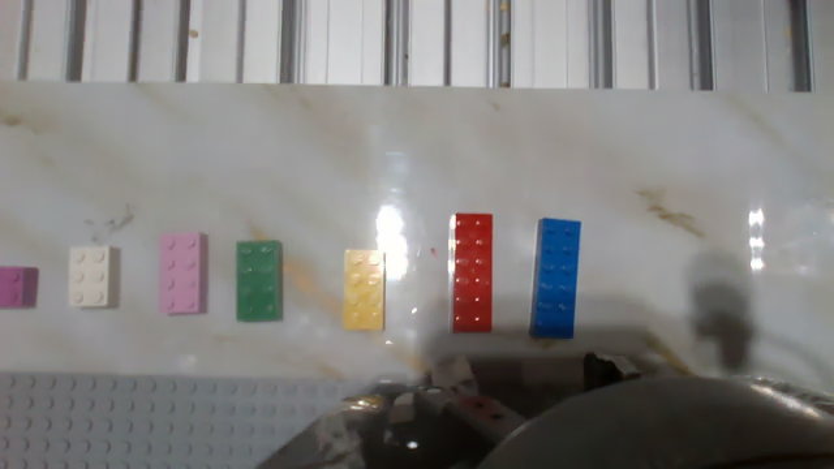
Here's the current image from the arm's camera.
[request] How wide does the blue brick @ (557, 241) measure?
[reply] 17 mm.
